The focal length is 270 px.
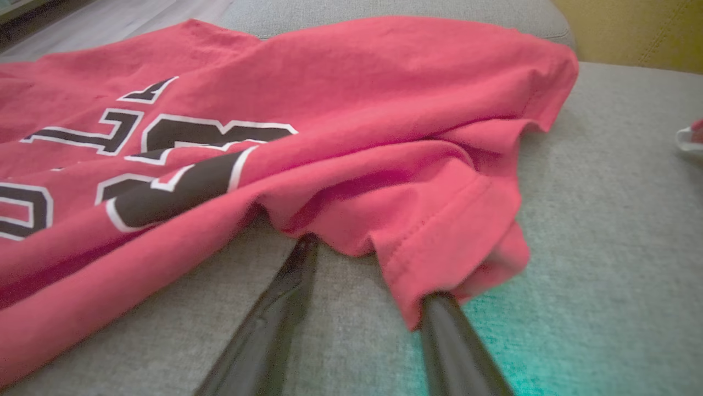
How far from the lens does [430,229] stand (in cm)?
8.4

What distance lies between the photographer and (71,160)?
0.134 metres

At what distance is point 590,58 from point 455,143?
0.435m

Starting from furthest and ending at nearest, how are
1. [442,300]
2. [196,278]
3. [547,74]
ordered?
[547,74]
[196,278]
[442,300]

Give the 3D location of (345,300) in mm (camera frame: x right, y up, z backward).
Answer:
(-2, -27, -92)

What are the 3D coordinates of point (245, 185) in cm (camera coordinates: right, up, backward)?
(-3.7, 1.2, -9.5)

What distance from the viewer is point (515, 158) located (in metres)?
0.116

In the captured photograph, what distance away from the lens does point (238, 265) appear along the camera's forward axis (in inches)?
3.94

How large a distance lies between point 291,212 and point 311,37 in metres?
0.100

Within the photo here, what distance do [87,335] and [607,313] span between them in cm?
17.1

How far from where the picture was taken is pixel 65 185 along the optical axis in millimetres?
113

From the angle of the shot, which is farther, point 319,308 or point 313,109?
point 313,109

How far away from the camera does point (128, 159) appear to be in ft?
0.394

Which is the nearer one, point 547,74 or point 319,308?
point 319,308

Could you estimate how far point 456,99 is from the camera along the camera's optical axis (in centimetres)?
12.3

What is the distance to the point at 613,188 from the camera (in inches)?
4.63

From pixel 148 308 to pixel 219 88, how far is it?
0.342 ft

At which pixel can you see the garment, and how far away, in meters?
(329,109), 0.142 meters
